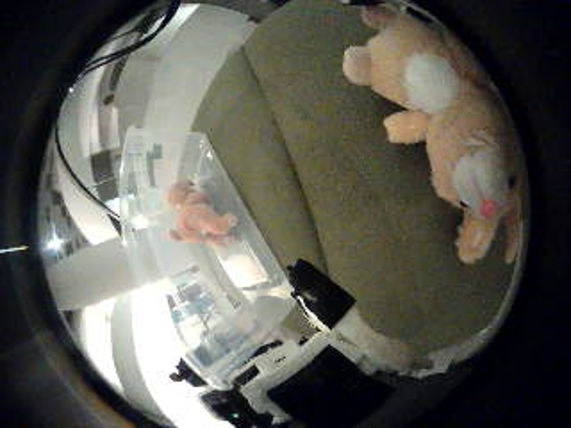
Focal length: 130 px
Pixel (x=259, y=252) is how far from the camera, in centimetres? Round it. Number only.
19
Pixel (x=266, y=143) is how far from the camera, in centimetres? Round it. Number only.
18
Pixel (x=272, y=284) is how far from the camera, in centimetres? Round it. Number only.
18
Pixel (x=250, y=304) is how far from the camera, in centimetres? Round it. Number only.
14
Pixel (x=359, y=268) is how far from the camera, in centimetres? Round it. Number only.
13
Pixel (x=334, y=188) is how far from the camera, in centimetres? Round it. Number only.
13
